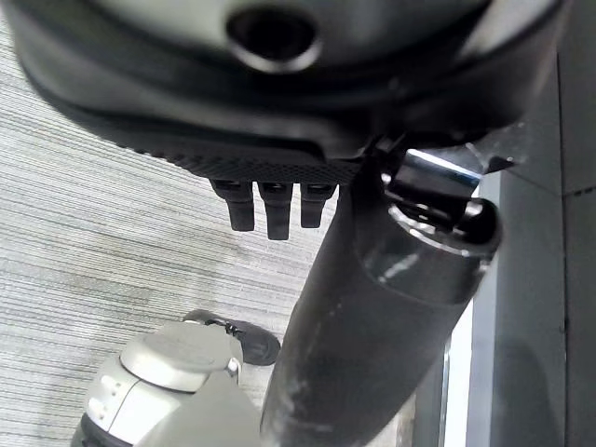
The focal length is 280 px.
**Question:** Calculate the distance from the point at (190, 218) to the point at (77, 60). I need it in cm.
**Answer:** 56.7 centimeters

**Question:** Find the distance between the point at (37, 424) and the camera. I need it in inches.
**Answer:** 18.2 inches

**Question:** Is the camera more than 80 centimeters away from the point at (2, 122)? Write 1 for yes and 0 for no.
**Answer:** 0

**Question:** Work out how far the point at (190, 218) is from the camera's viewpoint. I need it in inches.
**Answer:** 22.7 inches

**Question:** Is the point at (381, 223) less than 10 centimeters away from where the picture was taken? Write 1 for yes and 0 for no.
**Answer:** 1

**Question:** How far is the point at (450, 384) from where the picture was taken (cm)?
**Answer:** 54.6 centimeters

